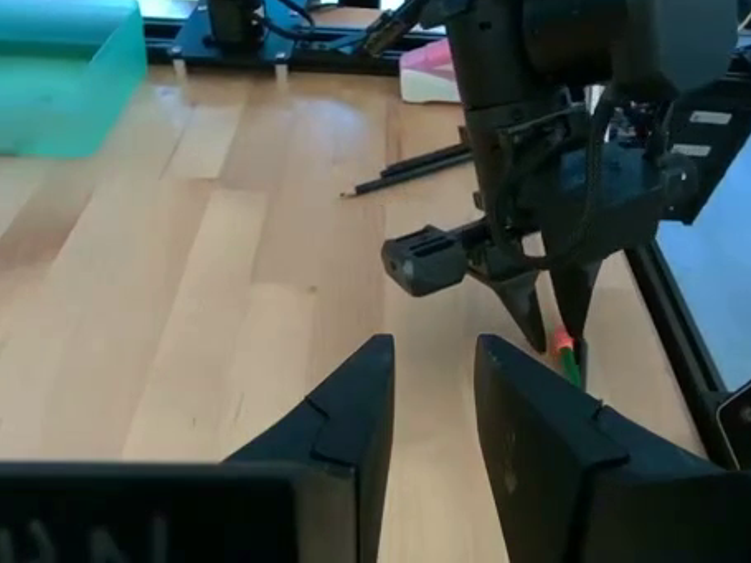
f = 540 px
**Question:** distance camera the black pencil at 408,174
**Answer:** 18.3 inches

